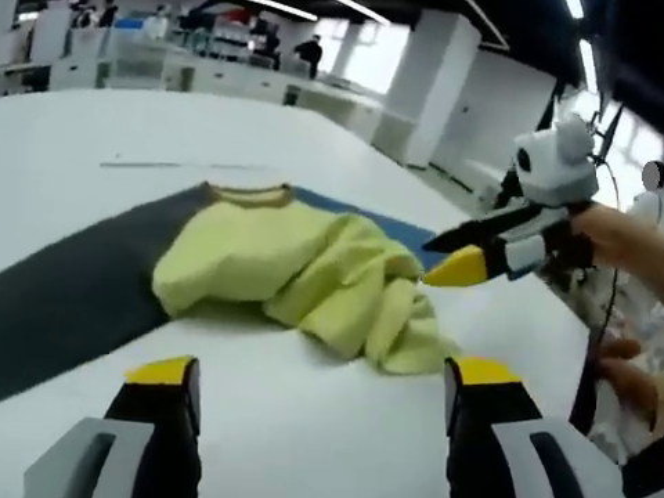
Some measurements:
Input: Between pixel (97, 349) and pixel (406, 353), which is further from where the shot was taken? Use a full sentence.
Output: Between pixel (406, 353) and pixel (97, 349), the more distant from the lens is pixel (406, 353).
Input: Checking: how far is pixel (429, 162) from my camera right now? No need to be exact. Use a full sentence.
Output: The distance from the camera to pixel (429, 162) is 181 in.
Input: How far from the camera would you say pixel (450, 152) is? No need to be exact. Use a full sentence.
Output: In camera coordinates, pixel (450, 152) has a depth of 172 in.
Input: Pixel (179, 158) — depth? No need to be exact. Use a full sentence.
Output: Pixel (179, 158) has a depth from the camera of 16 in.
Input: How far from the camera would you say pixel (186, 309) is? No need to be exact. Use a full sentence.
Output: Relative to the camera, pixel (186, 309) sits at a depth of 8 in.
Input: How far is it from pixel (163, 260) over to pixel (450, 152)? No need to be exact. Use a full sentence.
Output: Taking depth into account, pixel (163, 260) and pixel (450, 152) are 193 in apart.
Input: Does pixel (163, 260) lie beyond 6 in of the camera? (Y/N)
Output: Y
